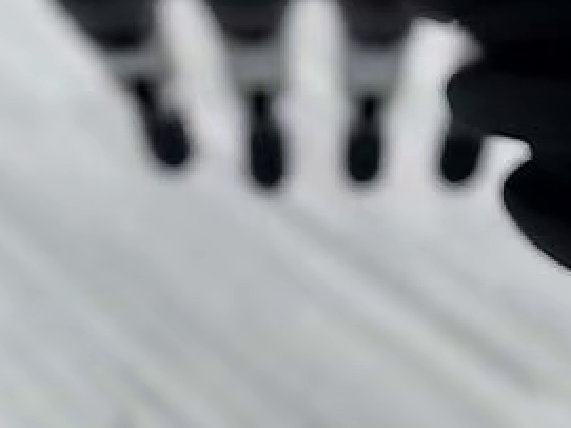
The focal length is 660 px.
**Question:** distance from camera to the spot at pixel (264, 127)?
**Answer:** Around 6.7 inches.

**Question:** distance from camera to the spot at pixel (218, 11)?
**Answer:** Around 4.7 inches.

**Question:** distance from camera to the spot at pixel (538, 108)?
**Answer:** Around 2.8 inches.

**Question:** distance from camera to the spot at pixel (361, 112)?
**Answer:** Around 6.6 inches.

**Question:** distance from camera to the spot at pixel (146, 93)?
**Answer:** Around 5.7 inches.

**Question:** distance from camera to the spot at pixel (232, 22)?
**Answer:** Around 4.8 inches.

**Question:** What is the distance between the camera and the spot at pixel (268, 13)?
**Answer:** Around 4.7 inches.

